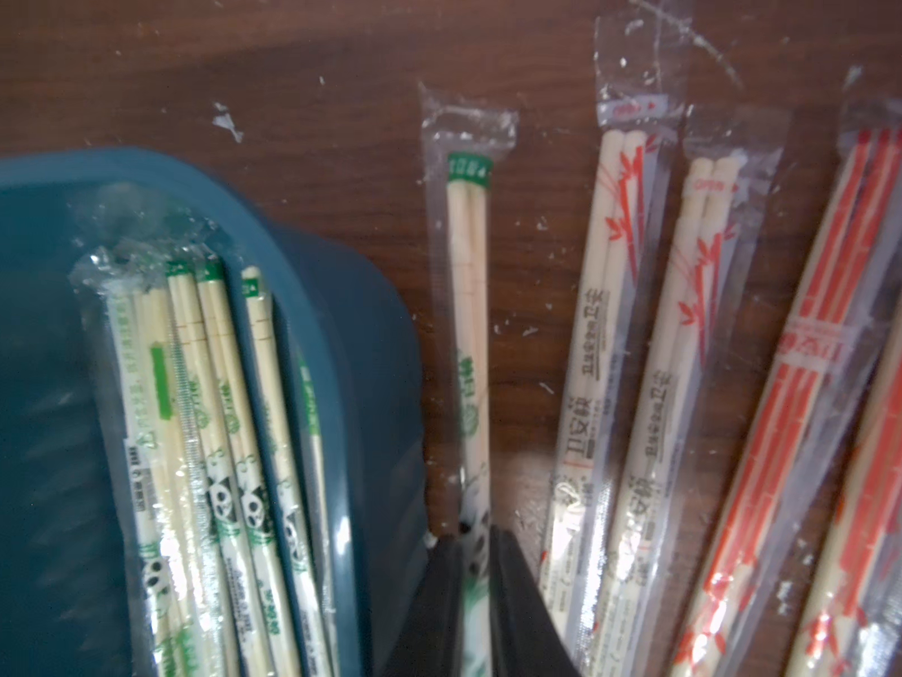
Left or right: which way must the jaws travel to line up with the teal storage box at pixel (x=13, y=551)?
Pretty sure it's left.
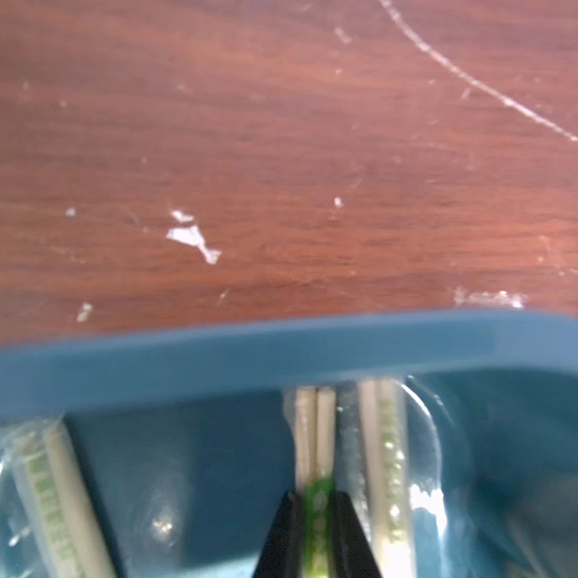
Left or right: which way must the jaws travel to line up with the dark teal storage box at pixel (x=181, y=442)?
Pretty sure it's left.
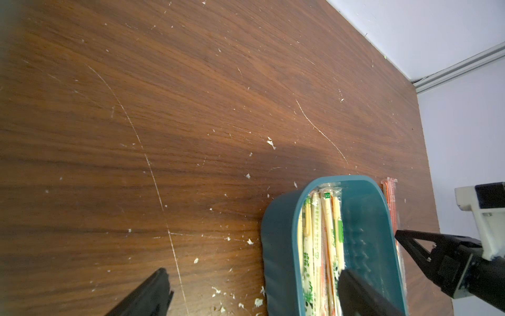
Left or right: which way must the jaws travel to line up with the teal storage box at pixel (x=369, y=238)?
Pretty sure it's right.
